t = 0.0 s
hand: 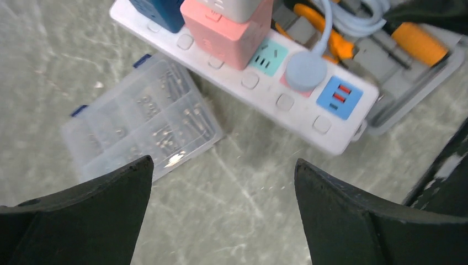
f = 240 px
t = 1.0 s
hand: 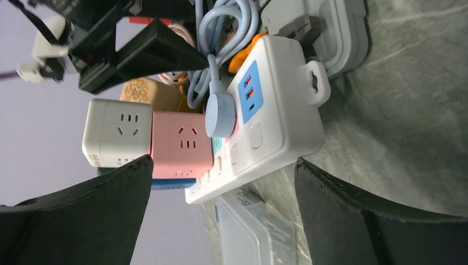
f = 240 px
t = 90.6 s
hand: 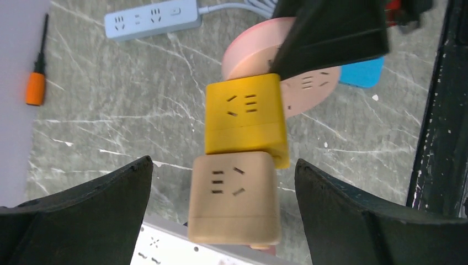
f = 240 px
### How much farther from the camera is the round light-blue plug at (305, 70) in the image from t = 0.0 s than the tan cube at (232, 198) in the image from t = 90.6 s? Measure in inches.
2.9

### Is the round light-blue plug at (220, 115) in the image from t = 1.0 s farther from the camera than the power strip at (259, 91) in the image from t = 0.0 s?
no

